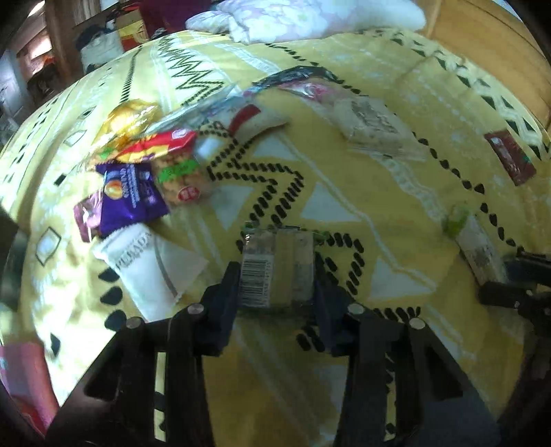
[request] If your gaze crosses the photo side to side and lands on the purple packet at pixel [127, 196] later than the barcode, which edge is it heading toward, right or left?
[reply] left
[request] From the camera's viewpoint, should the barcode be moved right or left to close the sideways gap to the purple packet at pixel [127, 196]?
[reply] left
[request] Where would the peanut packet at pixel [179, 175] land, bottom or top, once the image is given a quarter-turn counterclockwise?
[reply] bottom
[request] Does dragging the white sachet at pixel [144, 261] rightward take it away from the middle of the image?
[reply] no
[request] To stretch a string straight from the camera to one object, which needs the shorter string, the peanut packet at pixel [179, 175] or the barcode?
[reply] the barcode
